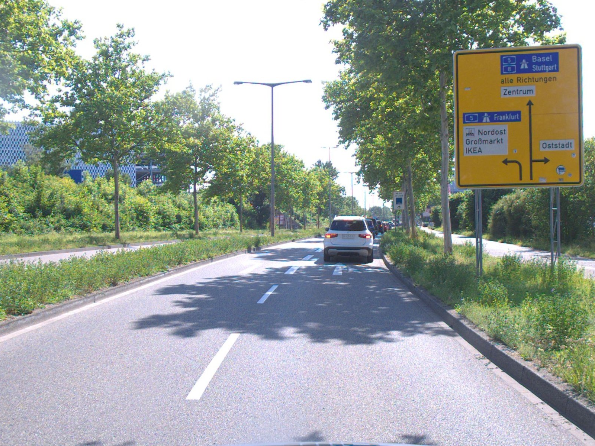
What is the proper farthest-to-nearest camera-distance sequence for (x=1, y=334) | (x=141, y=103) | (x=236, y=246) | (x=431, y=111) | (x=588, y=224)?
(x=141, y=103)
(x=588, y=224)
(x=236, y=246)
(x=431, y=111)
(x=1, y=334)

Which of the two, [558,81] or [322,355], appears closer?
[322,355]

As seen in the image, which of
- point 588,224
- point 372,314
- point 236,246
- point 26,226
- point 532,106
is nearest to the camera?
point 372,314

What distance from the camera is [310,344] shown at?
758 cm

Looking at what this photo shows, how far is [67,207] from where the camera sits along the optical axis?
176 ft

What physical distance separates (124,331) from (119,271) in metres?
4.34

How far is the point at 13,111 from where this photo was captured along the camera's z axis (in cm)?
2546

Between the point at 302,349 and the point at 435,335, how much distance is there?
2.11 m

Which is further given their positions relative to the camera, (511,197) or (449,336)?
(511,197)

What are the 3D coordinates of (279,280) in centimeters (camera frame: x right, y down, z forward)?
(-45, 141, 1538)

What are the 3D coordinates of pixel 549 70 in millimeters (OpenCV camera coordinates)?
(5803, -3351, 13809)

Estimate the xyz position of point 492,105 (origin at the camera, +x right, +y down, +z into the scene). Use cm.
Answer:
(455, -262, 1401)

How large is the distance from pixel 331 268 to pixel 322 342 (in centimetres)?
1172

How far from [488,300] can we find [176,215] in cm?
6847

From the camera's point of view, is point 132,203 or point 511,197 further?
point 132,203

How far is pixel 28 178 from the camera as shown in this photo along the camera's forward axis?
56170 mm

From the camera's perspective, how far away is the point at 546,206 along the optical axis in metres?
31.5

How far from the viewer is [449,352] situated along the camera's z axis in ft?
23.6

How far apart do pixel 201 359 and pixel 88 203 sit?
5509 cm

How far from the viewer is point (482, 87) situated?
1402cm

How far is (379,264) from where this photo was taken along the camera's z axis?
834 inches

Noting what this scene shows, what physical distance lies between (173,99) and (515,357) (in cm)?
3430

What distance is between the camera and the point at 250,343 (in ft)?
25.1
